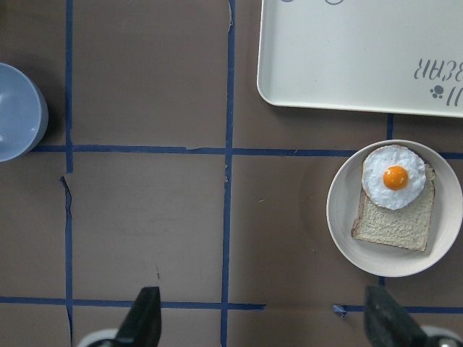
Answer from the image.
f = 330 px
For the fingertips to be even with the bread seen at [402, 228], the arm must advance 32.8 cm.
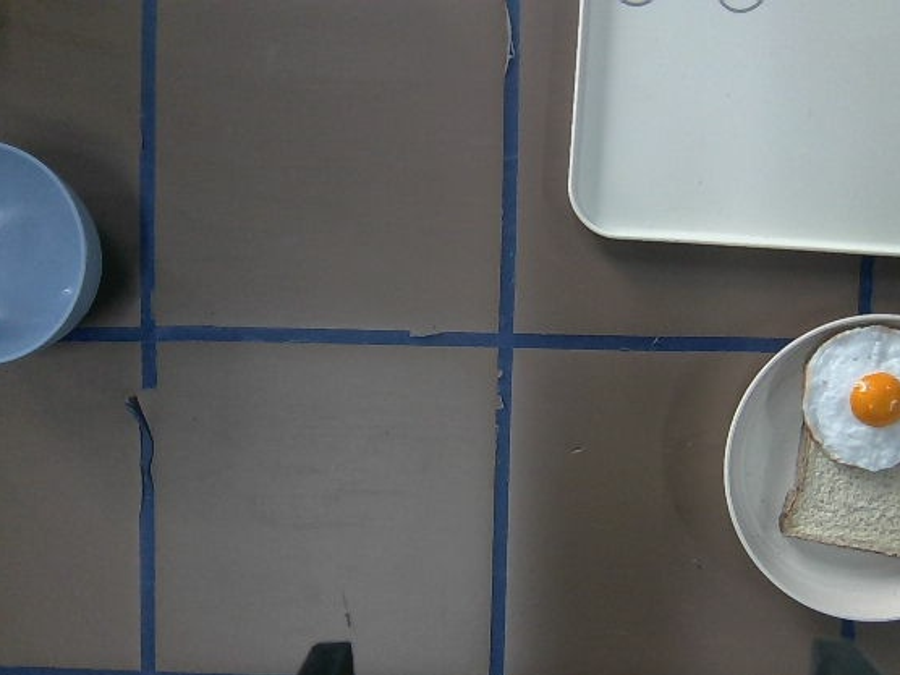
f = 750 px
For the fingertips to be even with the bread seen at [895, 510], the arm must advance 32.8 cm.
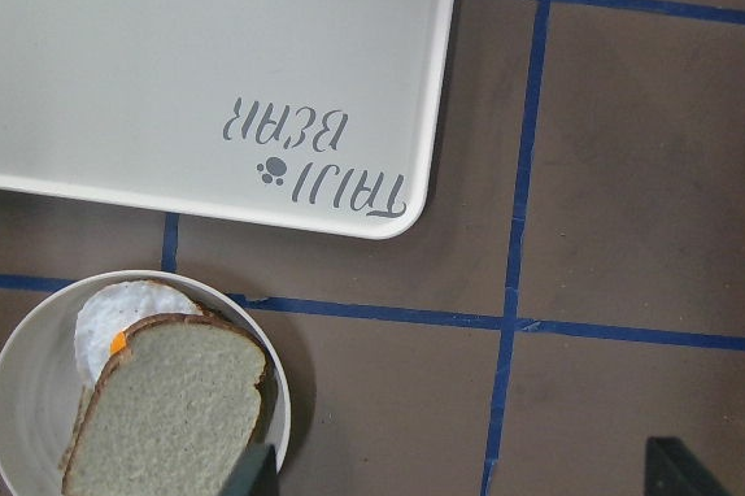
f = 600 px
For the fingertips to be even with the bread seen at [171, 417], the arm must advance 24.1 cm.
